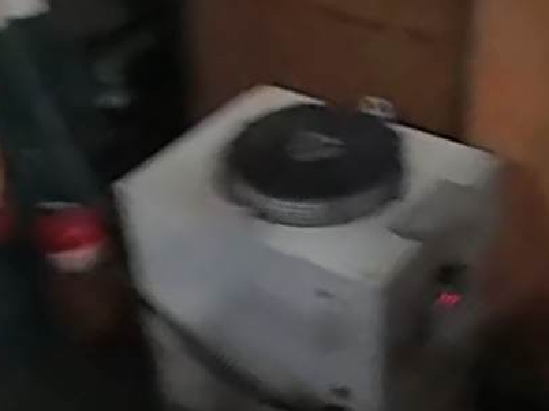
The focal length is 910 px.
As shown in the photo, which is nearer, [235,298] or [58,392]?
[235,298]

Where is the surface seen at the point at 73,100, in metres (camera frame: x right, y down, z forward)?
(-0.416, -0.216, 1.969)

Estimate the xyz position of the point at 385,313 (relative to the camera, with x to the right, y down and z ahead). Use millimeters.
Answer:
(156, 152, 1264)

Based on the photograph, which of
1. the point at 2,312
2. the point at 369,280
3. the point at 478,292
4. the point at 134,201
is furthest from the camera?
the point at 2,312

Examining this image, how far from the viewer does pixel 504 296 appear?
1.631 meters

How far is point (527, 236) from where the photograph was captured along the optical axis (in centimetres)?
161.2

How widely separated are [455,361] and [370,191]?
19.25 inches

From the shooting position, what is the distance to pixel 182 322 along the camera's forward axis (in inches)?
58.16

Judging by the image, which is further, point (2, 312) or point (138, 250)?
point (2, 312)

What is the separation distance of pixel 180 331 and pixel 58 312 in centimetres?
49.3

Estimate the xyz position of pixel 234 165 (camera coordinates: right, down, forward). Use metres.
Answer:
(-0.060, -0.060, 1.423)

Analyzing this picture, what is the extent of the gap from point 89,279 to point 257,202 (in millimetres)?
645

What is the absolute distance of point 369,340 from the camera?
50.57 inches

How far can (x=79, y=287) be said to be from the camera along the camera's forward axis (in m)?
1.902

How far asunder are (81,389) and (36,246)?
31.0cm

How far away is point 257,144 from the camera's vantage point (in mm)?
1411

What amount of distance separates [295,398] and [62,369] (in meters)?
0.678

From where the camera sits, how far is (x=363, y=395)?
4.406 ft

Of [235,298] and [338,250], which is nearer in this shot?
[338,250]

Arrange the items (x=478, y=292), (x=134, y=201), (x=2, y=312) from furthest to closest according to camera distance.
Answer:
(x=2, y=312) → (x=478, y=292) → (x=134, y=201)

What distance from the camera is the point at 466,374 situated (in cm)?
171.5

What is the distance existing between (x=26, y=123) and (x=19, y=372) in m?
0.508

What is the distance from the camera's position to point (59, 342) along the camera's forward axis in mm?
1914
